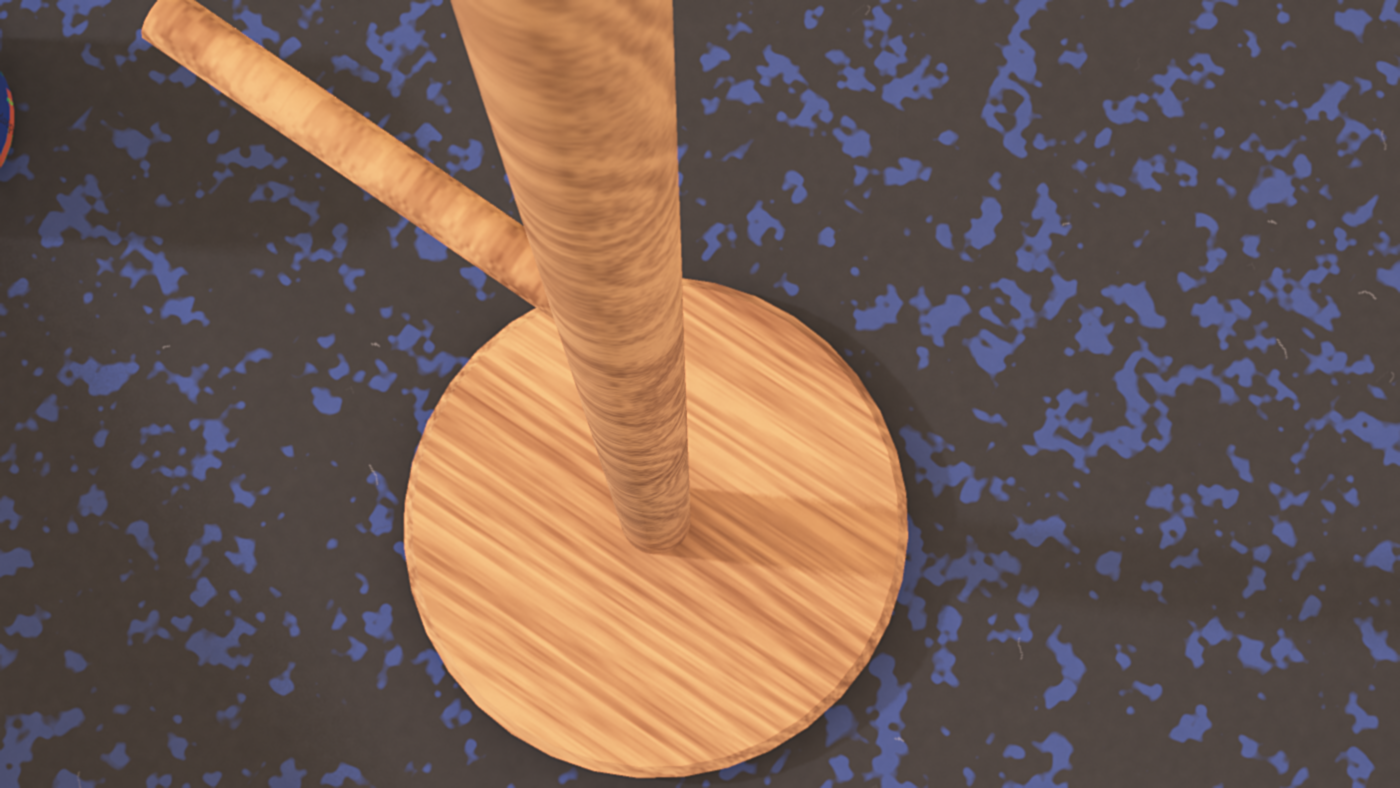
1. Where along the depth axis is the spot at (538, 324), counting from the camera? Tell me briefly.
The spot at (538, 324) sits 56.0 cm from the camera.
2. How far does the camera sit from the spot at (1103, 282)? Use a full sentence.
From the lens, the spot at (1103, 282) is about 57.7 cm away.
3. Please determine how far apart the spot at (538, 324) and the spot at (691, 383) are. Use a full sentence.
The spot at (538, 324) and the spot at (691, 383) sit about 4.8 cm from each other.
4. distance the spot at (678, 72) and the spot at (1103, 282)
Use a full sentence.
A string stretched from the spot at (678, 72) to the spot at (1103, 282) would measure 14.6 cm.
5. Depth estimate for the spot at (691, 383), please. Use a full sentence.
From the viewpoint of this photo, the spot at (691, 383) is 55.7 cm away.
6. Looking at this photo, what's the depth of the spot at (440, 160)? Tell me briefly.
The scene depth at the spot at (440, 160) is 58.4 cm.
7. How big is the depth gap between the spot at (678, 72) and the spot at (474, 14)? Use a full sentence.
From the camera, the spot at (678, 72) is more distant than the spot at (474, 14) by 42.8 cm.
